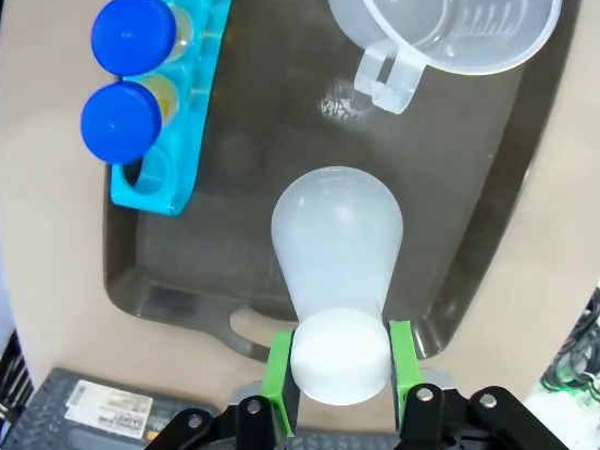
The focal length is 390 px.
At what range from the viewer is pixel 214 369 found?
1.164 ft

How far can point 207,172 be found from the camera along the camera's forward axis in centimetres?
27.1

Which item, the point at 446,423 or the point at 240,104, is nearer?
the point at 446,423

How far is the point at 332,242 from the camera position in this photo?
0.18 metres

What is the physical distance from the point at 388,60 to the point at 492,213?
0.454 feet

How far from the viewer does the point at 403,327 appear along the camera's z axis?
140mm

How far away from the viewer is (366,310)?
14.2cm

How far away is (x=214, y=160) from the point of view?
0.27 meters

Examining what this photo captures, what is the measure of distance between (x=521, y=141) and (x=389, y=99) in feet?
0.50

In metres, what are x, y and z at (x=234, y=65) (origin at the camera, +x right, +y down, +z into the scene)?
(-0.043, -0.104, 0.242)

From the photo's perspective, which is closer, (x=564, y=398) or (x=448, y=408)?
(x=448, y=408)

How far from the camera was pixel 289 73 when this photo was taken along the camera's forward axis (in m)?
0.25

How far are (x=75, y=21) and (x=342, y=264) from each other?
24.6cm

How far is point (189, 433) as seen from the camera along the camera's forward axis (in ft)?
0.30

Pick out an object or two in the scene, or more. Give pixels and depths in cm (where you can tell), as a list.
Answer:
- blue rack [165, 140]
- clear measuring beaker [447, 20]
- translucent white conical flask [337, 240]: 18.5 cm

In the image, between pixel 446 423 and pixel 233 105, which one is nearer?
pixel 446 423

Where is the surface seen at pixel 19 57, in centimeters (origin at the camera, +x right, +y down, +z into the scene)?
(-21.3, -13.0, 22.7)

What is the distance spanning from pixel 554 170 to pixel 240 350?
11.90 inches
